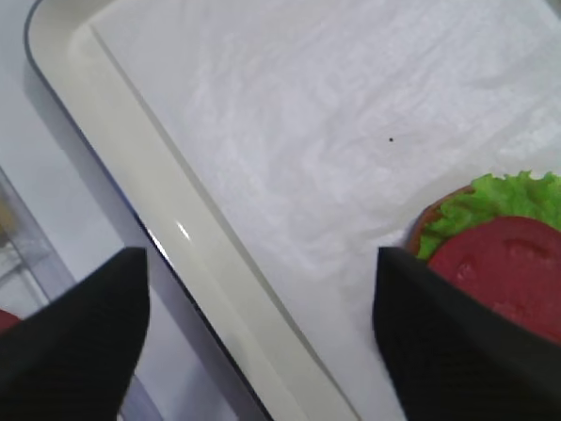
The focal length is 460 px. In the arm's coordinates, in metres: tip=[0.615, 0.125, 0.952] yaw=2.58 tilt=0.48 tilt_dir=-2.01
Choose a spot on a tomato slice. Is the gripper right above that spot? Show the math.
Tomato slice: pixel (509, 275)
Going straight down, the gripper lands at: (275, 251)
Offset right in the picture ~ 0.104 m
Offset up in the picture ~ -0.008 m
Picture right, in the arm's axes = (cos(yaw), sin(yaw)) = (cos(2.58), sin(2.58)) = (-0.846, 0.533)
Picture up, in the arm's axes = (-sin(yaw), cos(yaw)) = (-0.533, -0.846)
Move = offset right * picture right + offset up * picture up = 0.104 * (-0.846, 0.533) + (-0.008) * (-0.533, -0.846) = (-0.084, 0.062) m
New position = tip + move = (0.615, 0.125) + (-0.084, 0.062) = (0.531, 0.187) m
Distance to move = sqrt((-0.084)**2 + 0.062**2) = 0.104 m
Lined up (within 0.02 m)? 0.104 >= 0.02, so no
